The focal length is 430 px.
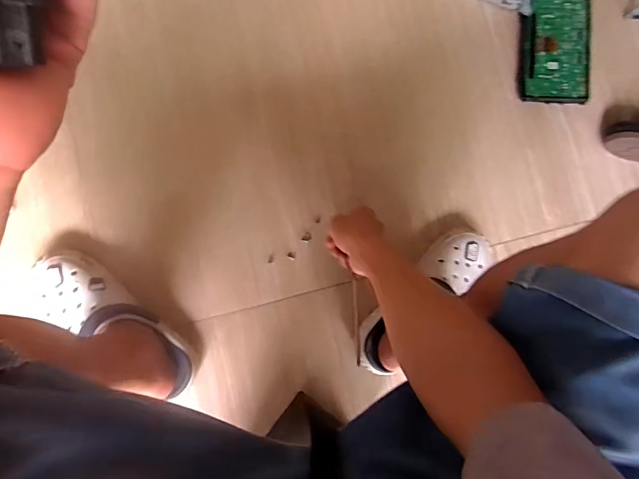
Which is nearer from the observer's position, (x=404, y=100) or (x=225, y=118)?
(x=225, y=118)

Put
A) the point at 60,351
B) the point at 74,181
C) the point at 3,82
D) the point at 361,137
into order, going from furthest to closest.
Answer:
the point at 361,137, the point at 74,181, the point at 60,351, the point at 3,82

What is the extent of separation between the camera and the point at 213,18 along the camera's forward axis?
0.69 m

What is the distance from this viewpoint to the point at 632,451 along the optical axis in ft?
0.98

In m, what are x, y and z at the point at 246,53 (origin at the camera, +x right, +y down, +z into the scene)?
(-0.123, -0.313, 0.694)

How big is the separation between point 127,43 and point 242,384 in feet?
1.88

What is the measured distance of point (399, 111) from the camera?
2.457 ft

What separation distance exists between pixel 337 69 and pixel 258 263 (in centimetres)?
36.4

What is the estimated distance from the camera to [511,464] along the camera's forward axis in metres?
0.25

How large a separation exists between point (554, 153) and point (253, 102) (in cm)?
55.2

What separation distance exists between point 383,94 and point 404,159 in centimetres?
12.3

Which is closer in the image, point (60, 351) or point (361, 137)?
point (60, 351)

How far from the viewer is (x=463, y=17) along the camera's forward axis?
75.3 centimetres

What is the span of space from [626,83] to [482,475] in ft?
2.65

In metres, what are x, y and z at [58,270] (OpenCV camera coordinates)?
(-0.368, 0.043, 0.595)

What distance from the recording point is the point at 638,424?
0.977ft

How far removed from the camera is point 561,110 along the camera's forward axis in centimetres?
78.8

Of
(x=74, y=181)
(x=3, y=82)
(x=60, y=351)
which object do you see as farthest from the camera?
(x=74, y=181)

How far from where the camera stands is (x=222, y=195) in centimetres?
68.5

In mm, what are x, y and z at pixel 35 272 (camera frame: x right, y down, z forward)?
(-399, 46, 594)

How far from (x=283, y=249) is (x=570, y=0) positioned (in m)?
0.67

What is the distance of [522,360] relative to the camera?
0.34 meters
